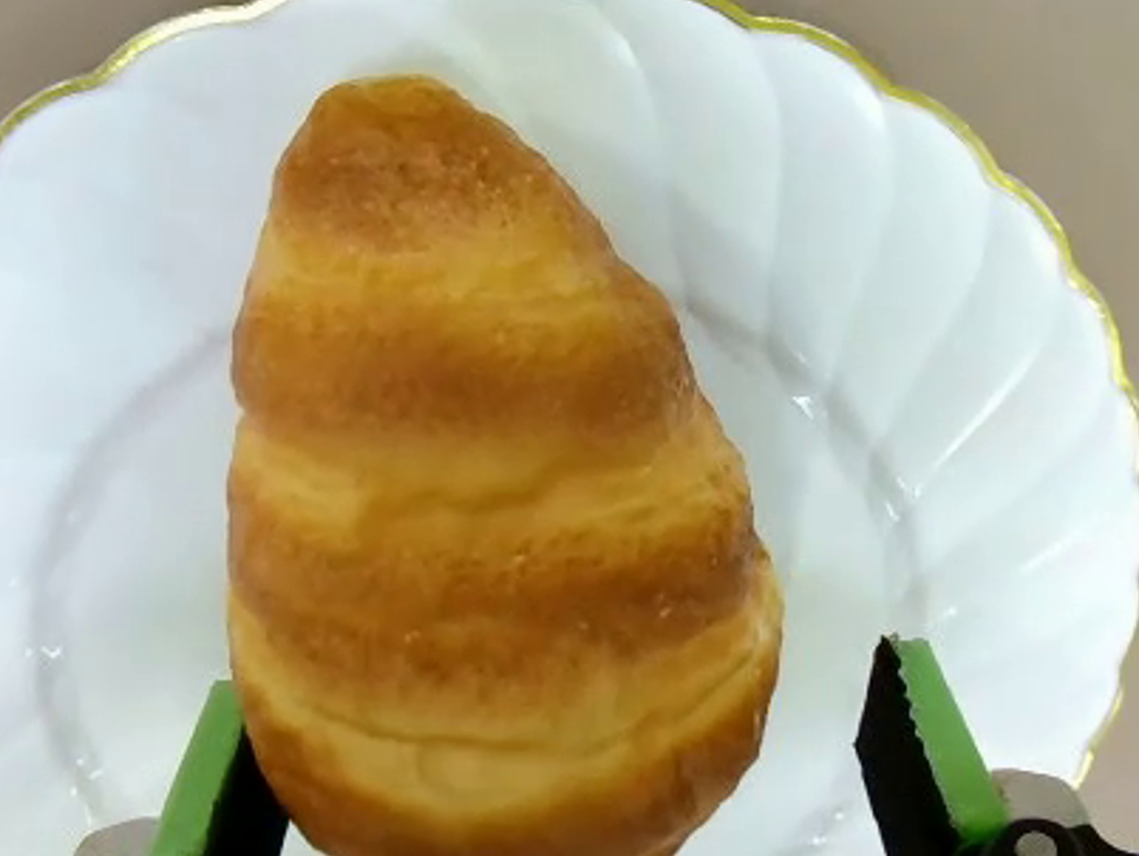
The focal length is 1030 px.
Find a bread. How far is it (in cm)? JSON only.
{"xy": [508, 607], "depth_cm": 10.3}
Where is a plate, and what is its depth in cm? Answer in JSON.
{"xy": [905, 352], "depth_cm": 13.3}
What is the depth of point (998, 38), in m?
0.128
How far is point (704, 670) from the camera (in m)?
0.112
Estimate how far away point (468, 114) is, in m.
0.104
